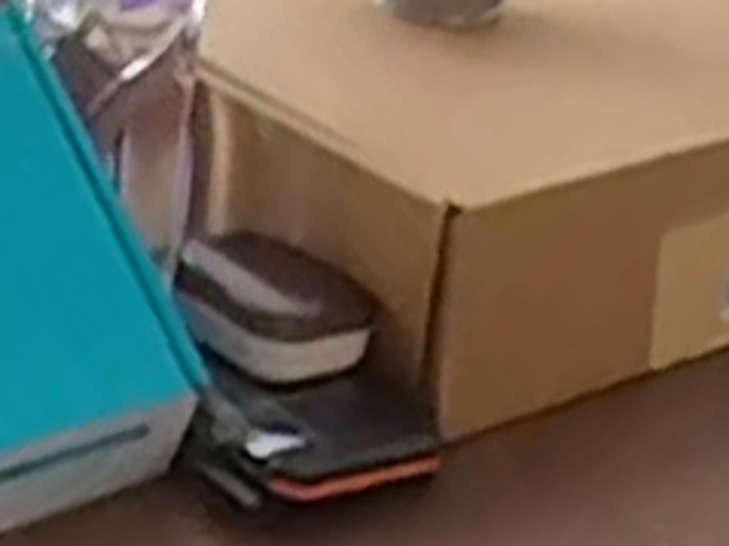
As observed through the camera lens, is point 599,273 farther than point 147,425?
Yes

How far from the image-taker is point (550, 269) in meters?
0.694

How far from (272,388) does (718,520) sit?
155 millimetres

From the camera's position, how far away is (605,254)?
711 mm

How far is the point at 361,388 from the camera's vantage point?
68.6 cm

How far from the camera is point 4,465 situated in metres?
0.579

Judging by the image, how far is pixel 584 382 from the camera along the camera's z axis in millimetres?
720

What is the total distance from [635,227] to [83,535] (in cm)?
23.4

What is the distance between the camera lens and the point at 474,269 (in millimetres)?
664

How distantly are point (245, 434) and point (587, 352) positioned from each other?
0.151 m

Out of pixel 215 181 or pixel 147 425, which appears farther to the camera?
pixel 215 181

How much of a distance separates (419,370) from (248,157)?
10.2 centimetres

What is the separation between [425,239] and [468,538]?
9.8 cm

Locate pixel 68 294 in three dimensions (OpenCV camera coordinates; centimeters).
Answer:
(-9.1, 0.6, 61.0)

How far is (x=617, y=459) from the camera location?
0.702 m

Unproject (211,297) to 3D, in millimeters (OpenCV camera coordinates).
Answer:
(-51, 8, 661)

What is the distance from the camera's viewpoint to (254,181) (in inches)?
27.89

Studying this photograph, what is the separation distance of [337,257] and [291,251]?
0.065ft

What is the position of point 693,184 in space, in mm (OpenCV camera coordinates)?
(124, -33, 743)

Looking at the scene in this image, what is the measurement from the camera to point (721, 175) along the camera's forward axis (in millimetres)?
760
